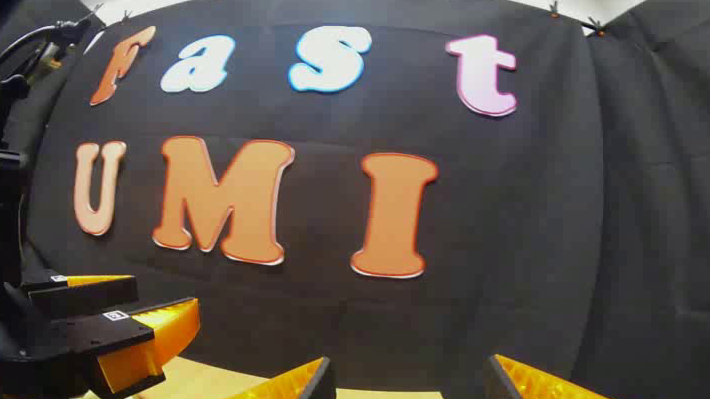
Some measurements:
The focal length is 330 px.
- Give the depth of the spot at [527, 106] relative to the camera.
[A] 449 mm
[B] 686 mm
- [B] 686 mm
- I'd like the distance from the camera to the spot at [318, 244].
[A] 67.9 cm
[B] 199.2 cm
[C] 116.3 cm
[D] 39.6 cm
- [A] 67.9 cm
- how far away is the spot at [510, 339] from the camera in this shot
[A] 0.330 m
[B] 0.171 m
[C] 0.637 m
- [C] 0.637 m
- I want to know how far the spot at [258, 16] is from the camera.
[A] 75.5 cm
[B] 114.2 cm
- [A] 75.5 cm
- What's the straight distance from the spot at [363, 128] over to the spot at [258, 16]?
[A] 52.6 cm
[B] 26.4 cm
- [A] 52.6 cm
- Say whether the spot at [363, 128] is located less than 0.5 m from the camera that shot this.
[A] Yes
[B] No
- [B] No
